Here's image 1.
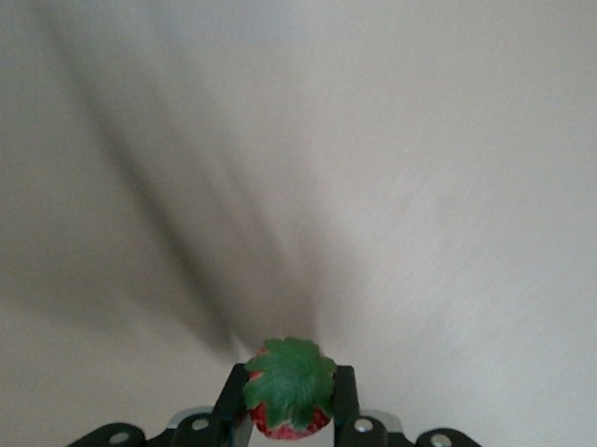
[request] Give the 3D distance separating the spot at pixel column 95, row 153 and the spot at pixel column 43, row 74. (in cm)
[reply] 3.0 centimetres
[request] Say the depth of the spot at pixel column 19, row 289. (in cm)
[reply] 17.0 centimetres
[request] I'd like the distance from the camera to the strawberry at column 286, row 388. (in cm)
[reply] 13.1 centimetres
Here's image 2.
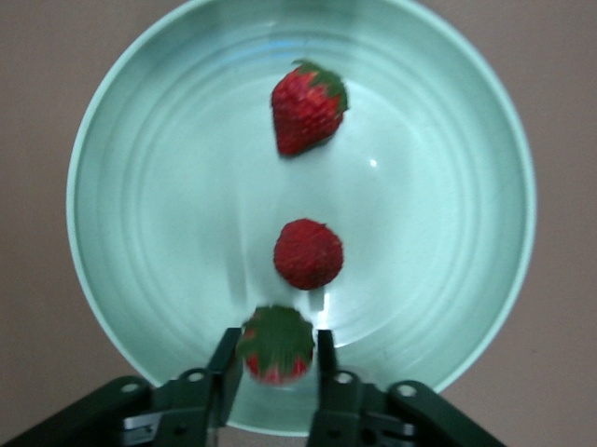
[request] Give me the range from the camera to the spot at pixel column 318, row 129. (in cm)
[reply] 15.0 centimetres
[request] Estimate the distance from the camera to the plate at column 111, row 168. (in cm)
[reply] 16.1 centimetres
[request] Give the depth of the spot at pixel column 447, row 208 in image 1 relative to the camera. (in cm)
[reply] 16.5 centimetres
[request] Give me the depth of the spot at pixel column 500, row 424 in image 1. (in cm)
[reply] 18.4 centimetres
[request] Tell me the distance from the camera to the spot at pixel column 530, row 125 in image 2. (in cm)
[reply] 17.0 centimetres
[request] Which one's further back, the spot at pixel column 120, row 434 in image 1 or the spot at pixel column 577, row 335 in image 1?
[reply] the spot at pixel column 577, row 335 in image 1
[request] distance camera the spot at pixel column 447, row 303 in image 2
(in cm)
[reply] 17.3 centimetres
